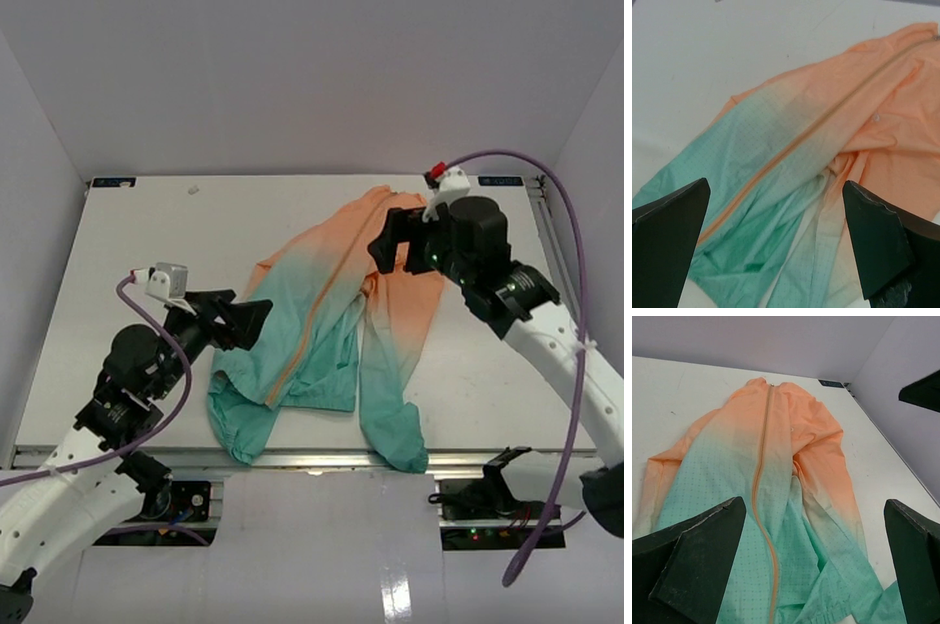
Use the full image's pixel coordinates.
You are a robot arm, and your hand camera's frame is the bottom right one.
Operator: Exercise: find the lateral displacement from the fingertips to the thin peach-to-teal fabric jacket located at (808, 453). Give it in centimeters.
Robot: left by 2.9 centimeters
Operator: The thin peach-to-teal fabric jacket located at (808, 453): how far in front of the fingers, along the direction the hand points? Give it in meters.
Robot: ~0.320 meters
